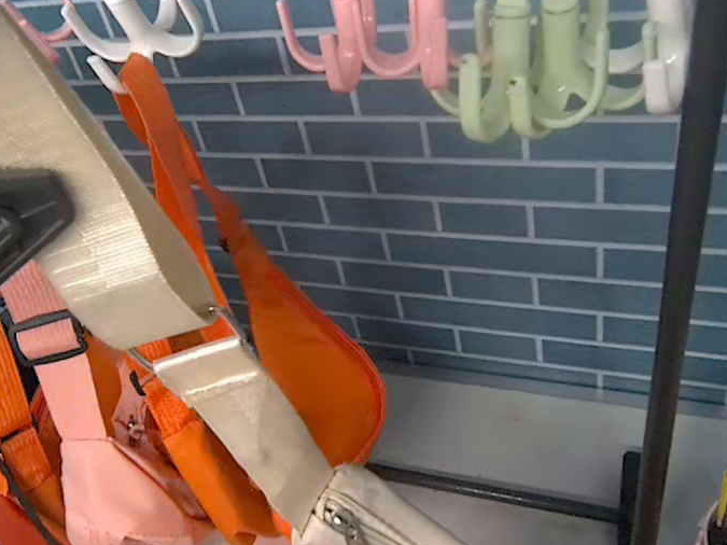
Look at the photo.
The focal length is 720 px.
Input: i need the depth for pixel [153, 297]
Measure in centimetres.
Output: 20.5 cm
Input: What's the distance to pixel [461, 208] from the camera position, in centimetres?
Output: 71.3 cm
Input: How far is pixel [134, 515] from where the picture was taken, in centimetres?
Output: 49.7 cm
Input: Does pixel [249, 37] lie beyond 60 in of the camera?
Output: no
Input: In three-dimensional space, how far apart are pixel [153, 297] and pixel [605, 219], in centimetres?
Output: 54.4 cm
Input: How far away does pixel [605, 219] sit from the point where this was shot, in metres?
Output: 0.667 m
